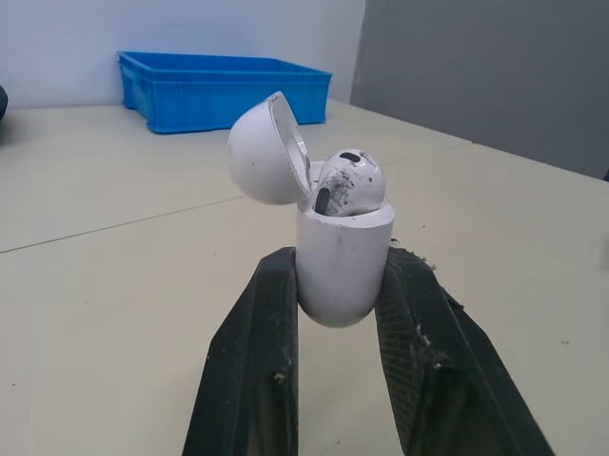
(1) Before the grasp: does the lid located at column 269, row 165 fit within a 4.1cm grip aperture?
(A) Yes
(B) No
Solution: A
